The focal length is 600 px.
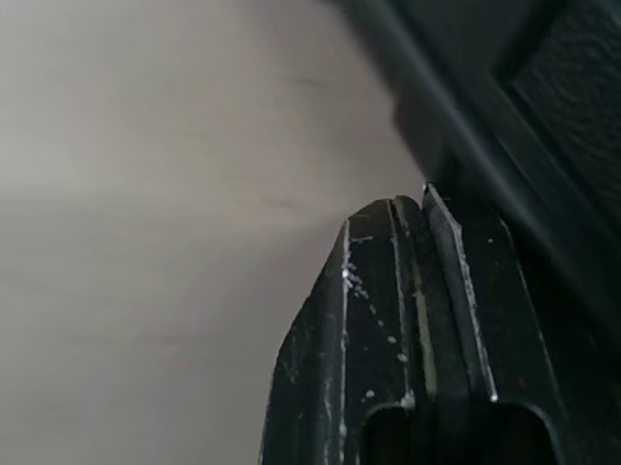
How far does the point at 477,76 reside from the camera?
7.0 centimetres

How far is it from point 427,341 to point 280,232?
0.042 meters

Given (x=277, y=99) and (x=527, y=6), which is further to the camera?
(x=277, y=99)

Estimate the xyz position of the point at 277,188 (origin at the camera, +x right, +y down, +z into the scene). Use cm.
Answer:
(-0.5, -0.7, 10.0)

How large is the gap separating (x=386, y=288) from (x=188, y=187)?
0.149 feet

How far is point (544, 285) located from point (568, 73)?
2.4 centimetres

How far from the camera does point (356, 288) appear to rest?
0.065 meters

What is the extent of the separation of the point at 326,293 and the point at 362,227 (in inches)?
0.42

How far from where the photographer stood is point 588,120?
60 mm

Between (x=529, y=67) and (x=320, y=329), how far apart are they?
3.7 centimetres

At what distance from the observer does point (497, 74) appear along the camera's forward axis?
0.068m

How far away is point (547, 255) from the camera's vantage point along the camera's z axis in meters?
0.068

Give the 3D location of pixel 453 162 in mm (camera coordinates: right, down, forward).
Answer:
(20, -10, 80)

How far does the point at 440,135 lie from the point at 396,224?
0.015m

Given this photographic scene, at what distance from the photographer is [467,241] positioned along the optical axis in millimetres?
68

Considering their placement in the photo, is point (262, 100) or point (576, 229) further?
point (262, 100)

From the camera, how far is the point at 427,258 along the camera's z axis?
71 mm

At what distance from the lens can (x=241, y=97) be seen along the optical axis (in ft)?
0.337

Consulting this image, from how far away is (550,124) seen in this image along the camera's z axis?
0.064 meters

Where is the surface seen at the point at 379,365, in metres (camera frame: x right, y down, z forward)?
(0.007, 0.013, 0.057)
